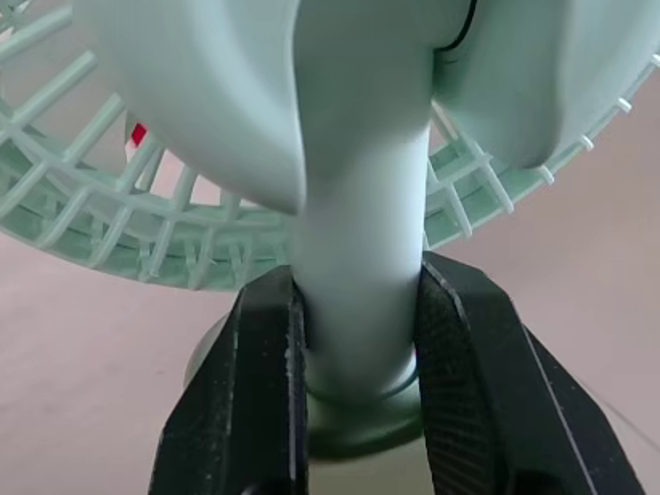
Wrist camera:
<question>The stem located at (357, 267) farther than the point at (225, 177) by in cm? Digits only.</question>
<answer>2.2</answer>
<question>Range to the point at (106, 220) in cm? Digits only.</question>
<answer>9.3</answer>
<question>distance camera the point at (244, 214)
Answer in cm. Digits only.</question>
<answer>10.0</answer>
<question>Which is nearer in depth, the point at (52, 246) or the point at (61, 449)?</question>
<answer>point at (52, 246)</answer>
